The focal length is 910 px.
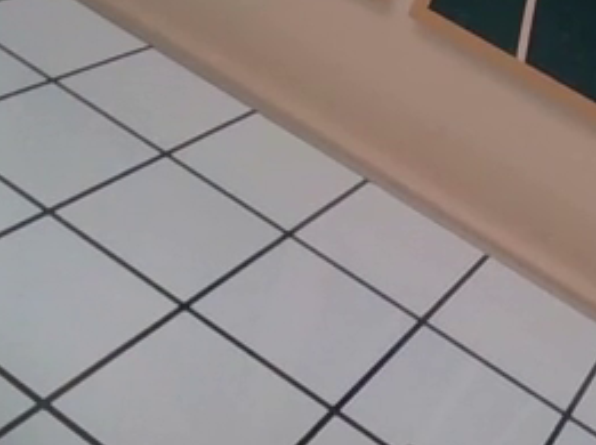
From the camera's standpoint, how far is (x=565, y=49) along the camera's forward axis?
56.8cm

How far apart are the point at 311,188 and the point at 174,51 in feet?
0.585

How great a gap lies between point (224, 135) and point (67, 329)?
0.725ft

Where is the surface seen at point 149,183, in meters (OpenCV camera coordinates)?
(-0.090, -0.023, 0.568)

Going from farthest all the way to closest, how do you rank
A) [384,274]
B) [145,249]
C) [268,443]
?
[384,274] > [145,249] > [268,443]

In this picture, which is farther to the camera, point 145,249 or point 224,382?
point 145,249

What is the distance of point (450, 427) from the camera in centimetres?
46.7

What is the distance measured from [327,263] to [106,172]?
0.146 metres

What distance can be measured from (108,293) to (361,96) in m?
0.267

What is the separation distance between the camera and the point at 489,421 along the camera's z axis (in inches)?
18.83

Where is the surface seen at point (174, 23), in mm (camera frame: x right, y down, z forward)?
(-95, -154, 734)

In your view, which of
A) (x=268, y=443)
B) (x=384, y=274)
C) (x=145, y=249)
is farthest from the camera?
(x=384, y=274)

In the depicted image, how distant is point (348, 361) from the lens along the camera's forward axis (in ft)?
1.598

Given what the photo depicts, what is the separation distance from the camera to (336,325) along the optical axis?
1.667ft

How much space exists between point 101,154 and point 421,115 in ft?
0.725

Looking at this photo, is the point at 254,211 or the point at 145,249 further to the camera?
the point at 254,211

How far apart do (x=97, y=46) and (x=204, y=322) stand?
11.18 inches

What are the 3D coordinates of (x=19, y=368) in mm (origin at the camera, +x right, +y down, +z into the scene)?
(-130, 69, 427)

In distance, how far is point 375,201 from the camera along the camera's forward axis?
61.9cm

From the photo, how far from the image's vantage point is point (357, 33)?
0.649 metres

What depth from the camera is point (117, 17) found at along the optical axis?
2.389ft

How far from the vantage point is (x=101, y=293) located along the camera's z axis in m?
0.481
